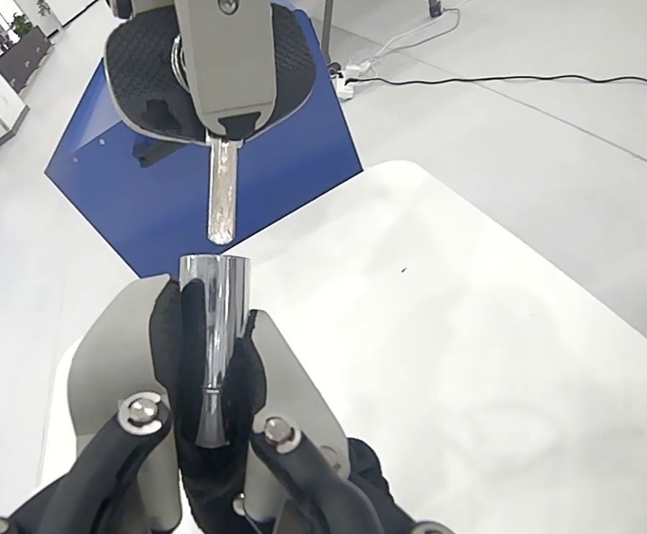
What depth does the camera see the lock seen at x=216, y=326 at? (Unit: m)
The lock seen at x=216, y=326 sits 0.104 m from the camera.
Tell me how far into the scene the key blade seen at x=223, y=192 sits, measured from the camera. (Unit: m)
The distance from the camera to the key blade seen at x=223, y=192 is 0.130 m.
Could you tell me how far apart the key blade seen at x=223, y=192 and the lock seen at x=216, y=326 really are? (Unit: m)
A string stretched from the key blade seen at x=223, y=192 to the lock seen at x=216, y=326 would measure 0.045 m.
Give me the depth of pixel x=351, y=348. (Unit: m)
Pixel x=351, y=348 appears at a camera distance of 0.447 m.
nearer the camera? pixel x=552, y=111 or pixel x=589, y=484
Between pixel x=552, y=111 and pixel x=589, y=484, the one that comes first in depth is pixel x=589, y=484.
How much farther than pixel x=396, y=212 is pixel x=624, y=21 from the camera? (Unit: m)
The extra depth of pixel x=624, y=21 over pixel x=396, y=212 is 1.257 m.
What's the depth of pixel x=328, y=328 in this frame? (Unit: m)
The estimated depth of pixel x=328, y=328 from the camera is 0.475 m.
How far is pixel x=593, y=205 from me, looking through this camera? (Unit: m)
Seen from the camera, pixel x=593, y=205 lies at a depth of 1.291 m.
